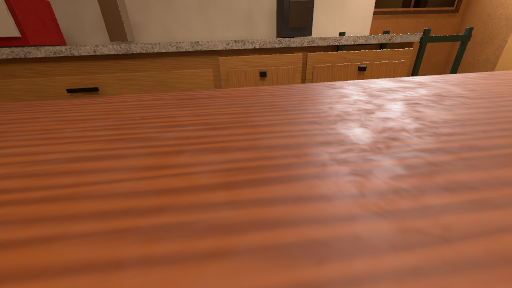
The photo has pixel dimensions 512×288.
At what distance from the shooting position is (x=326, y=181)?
0.592 feet

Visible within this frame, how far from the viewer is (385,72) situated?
1.73 meters

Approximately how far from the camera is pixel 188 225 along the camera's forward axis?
142 mm

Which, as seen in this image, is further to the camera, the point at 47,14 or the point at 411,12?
the point at 411,12

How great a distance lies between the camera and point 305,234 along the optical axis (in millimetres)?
132

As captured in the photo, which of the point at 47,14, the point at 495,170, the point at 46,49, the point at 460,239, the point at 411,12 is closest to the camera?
the point at 460,239

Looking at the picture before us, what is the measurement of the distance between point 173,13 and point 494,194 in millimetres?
2424

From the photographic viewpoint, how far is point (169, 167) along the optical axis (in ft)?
0.69

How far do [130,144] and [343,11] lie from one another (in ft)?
8.60

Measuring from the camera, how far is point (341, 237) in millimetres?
129

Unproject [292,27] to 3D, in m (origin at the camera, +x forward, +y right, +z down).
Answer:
(1.676, 0.299, -0.954)

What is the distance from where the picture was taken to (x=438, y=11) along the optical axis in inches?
96.02

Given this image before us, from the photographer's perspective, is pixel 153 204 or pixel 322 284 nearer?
pixel 322 284

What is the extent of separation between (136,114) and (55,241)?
0.955 feet

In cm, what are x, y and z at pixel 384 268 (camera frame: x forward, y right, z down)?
(11.0, 6.9, 6.7)

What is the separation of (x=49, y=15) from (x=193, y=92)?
70.47 inches

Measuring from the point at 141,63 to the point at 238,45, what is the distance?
727 millimetres

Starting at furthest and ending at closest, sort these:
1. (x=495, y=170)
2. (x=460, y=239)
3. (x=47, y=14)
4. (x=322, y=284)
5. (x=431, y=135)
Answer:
(x=47, y=14) → (x=431, y=135) → (x=495, y=170) → (x=460, y=239) → (x=322, y=284)

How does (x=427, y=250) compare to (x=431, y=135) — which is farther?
(x=431, y=135)

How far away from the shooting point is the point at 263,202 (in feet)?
0.52

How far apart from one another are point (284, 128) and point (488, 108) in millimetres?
355

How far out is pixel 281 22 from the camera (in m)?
1.70

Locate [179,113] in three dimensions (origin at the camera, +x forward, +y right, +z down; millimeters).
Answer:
(379, -142, -56)
